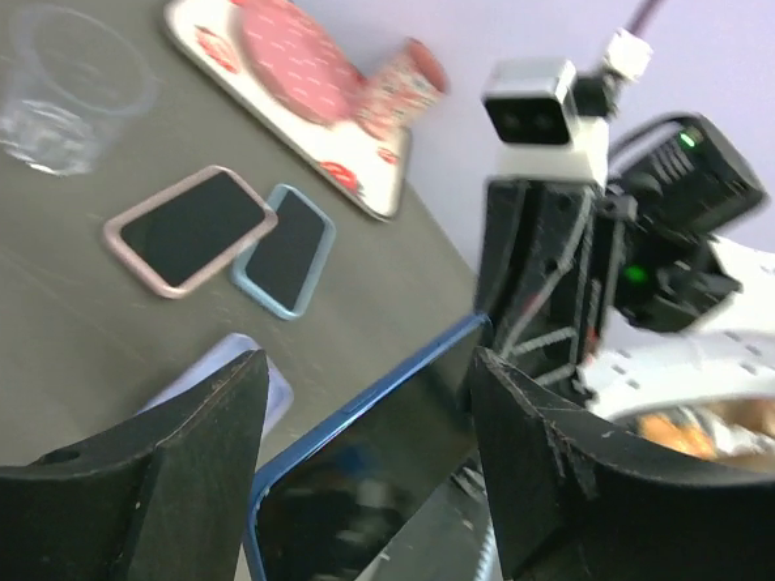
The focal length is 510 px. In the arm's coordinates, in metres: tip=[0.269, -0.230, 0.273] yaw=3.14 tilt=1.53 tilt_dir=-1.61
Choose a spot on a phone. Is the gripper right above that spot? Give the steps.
Phone: pixel (175, 239)
Going straight down, the gripper lands at: (88, 518)
Offset right in the image ≈ -0.005 m (as if seen from straight overhead; perspective puts the point's pixel right of the landing spot)
Offset up in the image ≈ 0.210 m
Image right, in the arm's axes = (cos(yaw), sin(yaw)) = (cos(3.14), sin(3.14)) = (-1.000, 0.002)
Image up, in the arm's axes = (-sin(yaw), cos(yaw)) = (-0.002, -1.000)
Move = offset right × image right + offset up × image up = -0.005 × (-1.000, 0.002) + 0.210 × (-0.002, -1.000) = (0.005, -0.210) m
Target = tip + move = (0.269, -0.230) + (0.005, -0.210) = (0.274, -0.440) m
Distance to move = √(0.005² + (-0.210)²) = 0.210 m
Lined up (within 0.02 m)? 0.210 ≥ 0.02, so no
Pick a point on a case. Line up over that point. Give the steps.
Case: pixel (239, 269)
Going straight down, the gripper lands at: (88, 518)
Offset right in the image ≈ 0.058 m
Offset up in the image ≈ 0.219 m
Image right, in the arm's axes = (cos(yaw), sin(yaw)) = (cos(3.14), sin(3.14)) = (-1.000, 0.002)
Image up, in the arm's axes = (-sin(yaw), cos(yaw)) = (-0.002, -1.000)
Move = offset right × image right + offset up × image up = 0.058 × (-1.000, 0.002) + 0.219 × (-0.002, -1.000) = (-0.058, -0.219) m
Target = tip + move = (0.269, -0.230) + (-0.058, -0.219) = (0.211, -0.449) m
Distance to move = √((-0.058)² + (-0.219)²) = 0.227 m
Lined up before moving (within 0.02 m)? 0.227 ≥ 0.02, so no
